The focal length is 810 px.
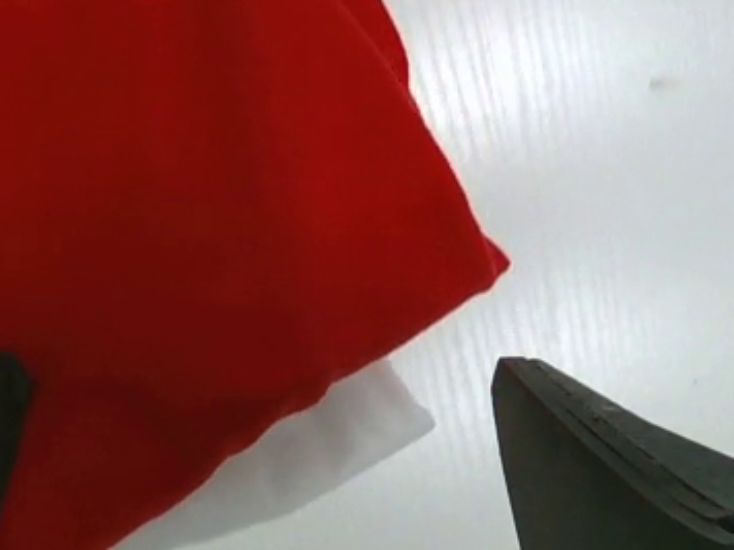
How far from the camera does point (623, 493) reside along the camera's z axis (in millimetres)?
94

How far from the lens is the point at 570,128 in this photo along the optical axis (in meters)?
0.28

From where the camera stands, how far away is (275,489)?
0.26 metres

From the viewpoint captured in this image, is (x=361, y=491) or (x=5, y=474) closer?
(x=5, y=474)

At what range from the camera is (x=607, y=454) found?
3.91 inches

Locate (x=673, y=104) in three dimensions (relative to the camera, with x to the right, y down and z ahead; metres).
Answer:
(0.109, -0.061, 0.299)

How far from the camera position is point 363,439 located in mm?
270

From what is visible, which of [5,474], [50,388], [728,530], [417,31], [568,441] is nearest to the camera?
[728,530]

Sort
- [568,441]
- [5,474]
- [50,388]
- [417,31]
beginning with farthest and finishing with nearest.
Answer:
[417,31] > [50,388] > [5,474] > [568,441]

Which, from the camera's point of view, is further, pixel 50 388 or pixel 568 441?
pixel 50 388

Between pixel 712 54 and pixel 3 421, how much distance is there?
0.27m

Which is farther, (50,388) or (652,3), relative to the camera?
(652,3)

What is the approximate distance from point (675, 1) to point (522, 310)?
12.2 cm

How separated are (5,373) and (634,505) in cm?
10.1

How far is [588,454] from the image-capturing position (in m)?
0.10

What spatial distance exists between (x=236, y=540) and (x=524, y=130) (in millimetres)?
166

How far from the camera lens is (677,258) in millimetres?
309

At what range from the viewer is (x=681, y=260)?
31.0 centimetres

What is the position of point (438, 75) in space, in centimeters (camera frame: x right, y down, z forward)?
(2.2, -6.4, 26.3)

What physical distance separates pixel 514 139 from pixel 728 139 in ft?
0.30

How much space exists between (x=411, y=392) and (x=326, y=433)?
32mm

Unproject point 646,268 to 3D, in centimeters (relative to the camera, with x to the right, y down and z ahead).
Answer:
(10.1, -0.2, 30.4)

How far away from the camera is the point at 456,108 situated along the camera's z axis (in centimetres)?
26.7
